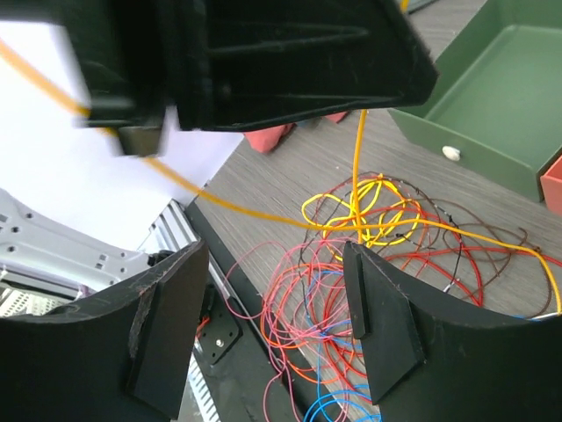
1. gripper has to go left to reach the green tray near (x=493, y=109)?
no
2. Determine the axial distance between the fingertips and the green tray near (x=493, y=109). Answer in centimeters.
26.9
